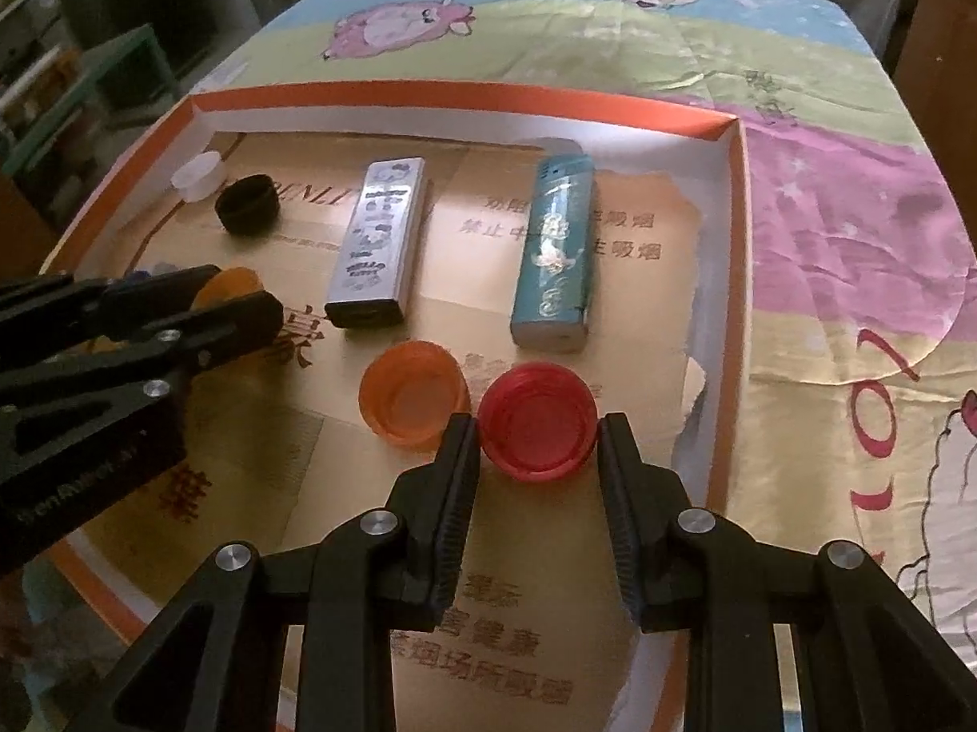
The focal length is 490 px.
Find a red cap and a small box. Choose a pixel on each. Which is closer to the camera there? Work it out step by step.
Red cap: at (535, 415), depth: about 12.0 cm
Small box: at (552, 288), depth: about 14.6 cm
Depths: 12.0 < 14.6
Closer: red cap
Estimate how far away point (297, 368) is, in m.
0.146
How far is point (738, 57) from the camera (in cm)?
26.4
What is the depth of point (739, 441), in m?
0.100
